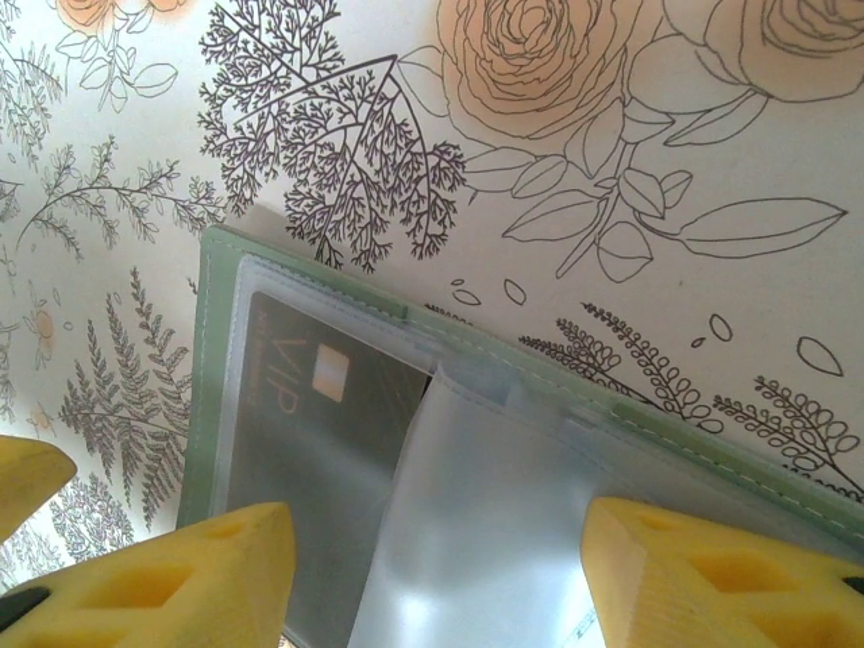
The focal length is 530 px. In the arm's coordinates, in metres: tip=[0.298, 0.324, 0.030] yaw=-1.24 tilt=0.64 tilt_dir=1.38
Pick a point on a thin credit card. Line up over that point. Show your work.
Thin credit card: pixel (328, 405)
Spot straight below the gripper: (463, 507)
Gap right in the image ≈ -0.034 m
Gap up in the image ≈ 0.015 m
Image right, in the arm's axes = (cos(yaw), sin(yaw)) = (cos(-1.24), sin(-1.24)) = (0.325, -0.946)
Image up, in the arm's axes = (-sin(yaw), cos(yaw)) = (0.946, 0.325)
Move = gap right · image right + gap up · image up = -0.034 · (0.325, -0.946) + 0.015 · (0.946, 0.325) = (0.003, 0.037) m
Goal = tip + move = (0.298, 0.324) + (0.003, 0.037) = (0.301, 0.361) m
Length of the move = √(0.003² + 0.037²) = 0.037 m
Lined up before the move (within 0.02 m)? 0.037 ≥ 0.02, so no
